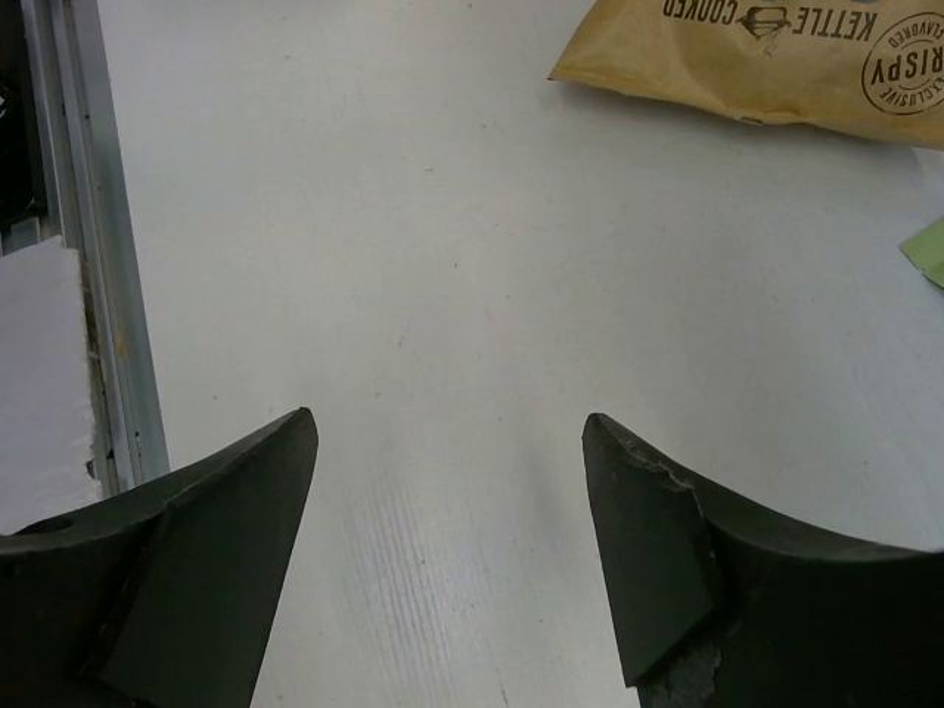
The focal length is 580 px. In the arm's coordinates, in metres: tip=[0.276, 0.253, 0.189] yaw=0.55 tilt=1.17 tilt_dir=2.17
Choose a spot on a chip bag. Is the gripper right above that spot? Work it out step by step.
Chip bag: at (782, 59)
Spot straight below the gripper: (499, 481)
Error right in the image: about 0.154 m
Error up in the image: about 0.209 m
Image right, in the arm's axes = (cos(yaw), sin(yaw)) = (cos(0.55), sin(0.55)) = (0.853, 0.523)
Image up, in the arm's axes = (-sin(yaw), cos(yaw)) = (-0.523, 0.853)
Move = error right * image right + error up * image up = 0.154 * (0.853, 0.523) + 0.209 * (-0.523, 0.853) = (0.022, 0.259) m
Target = tip + move = (0.276, 0.253) + (0.022, 0.259) = (0.298, 0.512) m
Distance to move = sqrt(0.022^2 + 0.259^2) = 0.260 m
Lined up (within 0.02 m)? 0.260 >= 0.02, so no
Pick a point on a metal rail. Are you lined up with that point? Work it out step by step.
Metal rail: at (103, 295)
Spot straight below the gripper: (499, 481)
Error right in the image: about -0.269 m
Error up in the image: about 0.125 m
Image right, in the arm's axes = (cos(yaw), sin(yaw)) = (cos(0.55), sin(0.55)) = (0.853, 0.523)
Image up, in the arm's axes = (-sin(yaw), cos(yaw)) = (-0.523, 0.853)
Move = error right * image right + error up * image up = -0.269 * (0.853, 0.523) + 0.125 * (-0.523, 0.853) = (-0.295, -0.034) m
Target = tip + move = (0.276, 0.253) + (-0.295, -0.034) = (-0.019, 0.219) m
Distance to move = sqrt((-0.295)^2 + (-0.034)^2) = 0.297 m
Lined up (within 0.02 m)? 0.297 >= 0.02, so no
